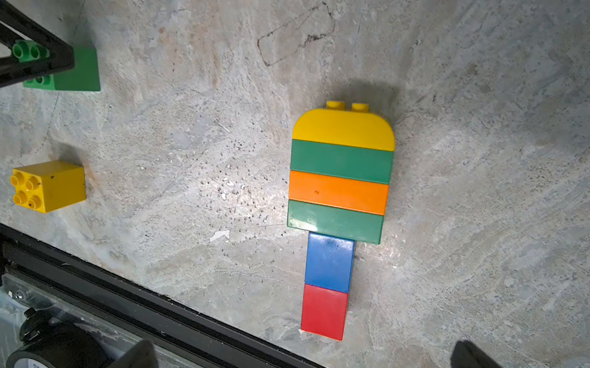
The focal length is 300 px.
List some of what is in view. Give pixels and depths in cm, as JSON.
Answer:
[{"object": "yellow square brick", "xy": [51, 185], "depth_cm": 26.1}]

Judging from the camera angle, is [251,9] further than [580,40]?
Yes

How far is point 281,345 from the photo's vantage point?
0.893 feet

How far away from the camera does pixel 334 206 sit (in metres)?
0.194

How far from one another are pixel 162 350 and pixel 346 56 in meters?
0.321

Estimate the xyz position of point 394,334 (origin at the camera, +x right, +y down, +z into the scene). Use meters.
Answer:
(0.081, 0.115, 0.238)

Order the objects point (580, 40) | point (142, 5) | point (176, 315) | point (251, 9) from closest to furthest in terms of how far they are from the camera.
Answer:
point (580, 40) → point (251, 9) → point (142, 5) → point (176, 315)

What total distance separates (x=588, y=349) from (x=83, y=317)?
46.1cm

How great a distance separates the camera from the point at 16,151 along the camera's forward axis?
0.307 m

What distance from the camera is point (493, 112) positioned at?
0.184 meters

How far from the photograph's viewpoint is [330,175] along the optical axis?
189 millimetres

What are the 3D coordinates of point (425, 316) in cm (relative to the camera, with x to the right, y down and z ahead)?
(10.2, 9.7, 22.7)

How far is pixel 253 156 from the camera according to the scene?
0.774 ft

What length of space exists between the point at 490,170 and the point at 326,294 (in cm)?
13.4

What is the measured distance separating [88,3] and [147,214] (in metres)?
0.168

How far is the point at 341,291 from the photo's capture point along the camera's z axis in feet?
0.677

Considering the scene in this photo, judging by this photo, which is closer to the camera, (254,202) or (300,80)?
(300,80)

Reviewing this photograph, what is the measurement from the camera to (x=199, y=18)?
0.730 ft
